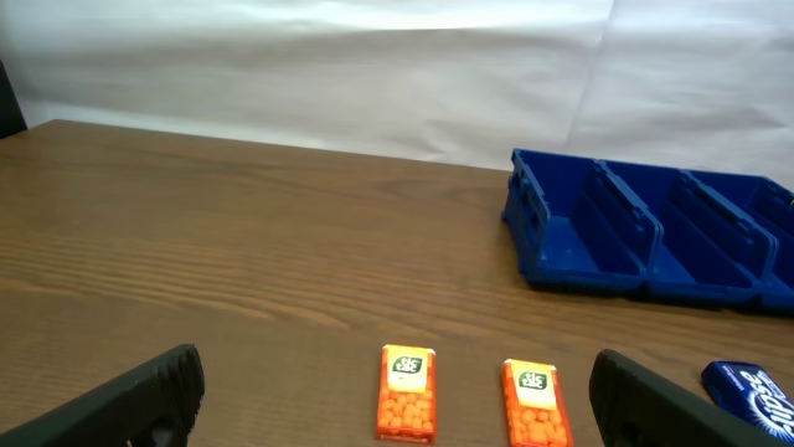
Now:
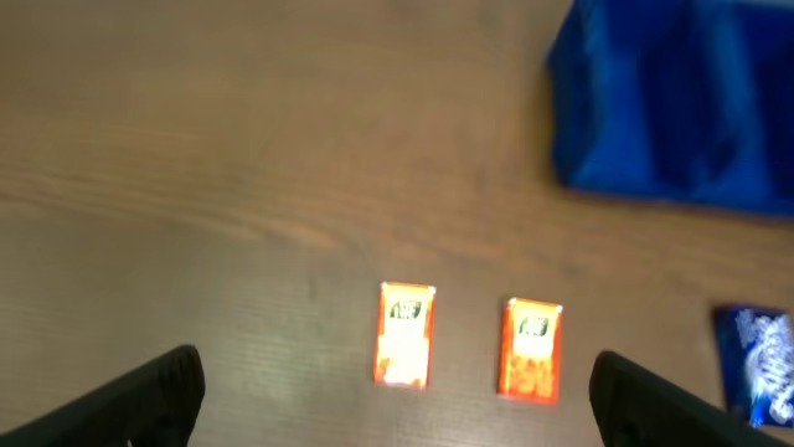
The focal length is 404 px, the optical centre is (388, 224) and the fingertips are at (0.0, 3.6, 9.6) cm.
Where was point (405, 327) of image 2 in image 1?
[407, 380]
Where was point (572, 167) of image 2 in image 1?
[532, 260]
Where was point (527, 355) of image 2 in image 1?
[533, 406]
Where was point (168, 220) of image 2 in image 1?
[191, 304]
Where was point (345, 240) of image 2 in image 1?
[349, 322]
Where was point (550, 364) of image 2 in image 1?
[557, 416]
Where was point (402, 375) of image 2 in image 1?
[408, 426]
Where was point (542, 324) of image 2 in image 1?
[541, 379]
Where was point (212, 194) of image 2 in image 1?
[233, 288]
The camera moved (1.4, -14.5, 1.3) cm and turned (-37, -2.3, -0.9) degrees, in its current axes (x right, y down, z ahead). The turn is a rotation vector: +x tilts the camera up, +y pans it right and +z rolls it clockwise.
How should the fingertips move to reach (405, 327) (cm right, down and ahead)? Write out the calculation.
Match in image 1: (407, 380)
Lens distortion: small
With the camera's turn undone = (407, 380) rotated by (37, 2.3, 0.9) degrees = (423, 109)
Disparity in y = 109 − 327 = -218 px
Pixels from centre = 109 − 224 = -115 px
Depth = (focal length × move down − pixels from centre × move ahead) ÷ disparity = (404 × (-14.5) − (-115) × 1.3) ÷ (-218) = (-5858 − (-149.5)) ÷ (-218) = -5708.5 ÷ (-218) = 26.2 cm
Right of the camera = (x − centre x) × depth ÷ focal length = (405 − 388) × 26.2 ÷ 404 = 1.1 cm
Down from the camera = (y − centre y) × depth ÷ focal length = (327 − 224) × 26.2 ÷ 404 = 6.7 cm
From the fingertips = (right, down, depth) − fingertips = (1.1, 6.7, 26.2) − (0.0, 3.6, 9.6) = (1.1, 3.1, 16.6) cm
If I closed now, would that point be between the fingertips? no
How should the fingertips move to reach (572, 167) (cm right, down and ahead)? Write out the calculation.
Match in image 1: (532, 260)
Lens distortion: small
With the camera's turn undone = (532, 260) rotated by (37, 2.3, 0.9) degrees = (580, -26)
Disparity in y = -26 − 167 = -193 px
Pixels from centre = -26 − 224 = -250 px
Depth = (focal length × move down − pixels from centre × move ahead) ÷ disparity = (404 × (-14.5) − (-250) × 1.3) ÷ (-193) = (-5858 − (-325)) ÷ (-193) = -5533 ÷ (-193) = 28.7 cm
Right of the camera = (x − centre x) × depth ÷ focal length = (572 − 388) × 28.7 ÷ 404 = 13.1 cm
Down from the camera = (y − centre y) × depth ÷ focal length = (167 − 224) × 28.7 ÷ 404 = -4.0 cm
From the fingertips = (right, down, depth) − fingertips = (13.1, -4.0, 28.7) − (0.0, 3.6, 9.6) = (13.1, -7.6, 19.1) cm
If I closed now, would that point be between the fingertips? no
